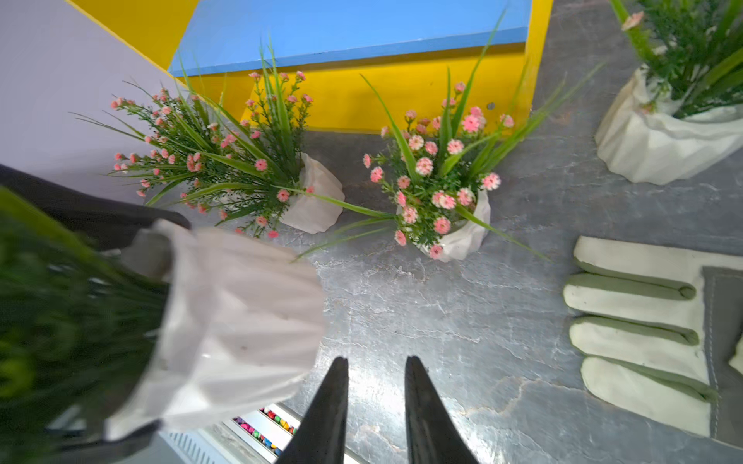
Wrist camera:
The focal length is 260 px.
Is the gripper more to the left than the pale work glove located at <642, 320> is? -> yep
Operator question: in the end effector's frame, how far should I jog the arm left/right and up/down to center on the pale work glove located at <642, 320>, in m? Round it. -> You'd move 0.23 m to the right and 0.08 m down.
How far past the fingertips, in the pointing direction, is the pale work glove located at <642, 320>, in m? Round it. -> The pale work glove located at <642, 320>: 0.10 m.
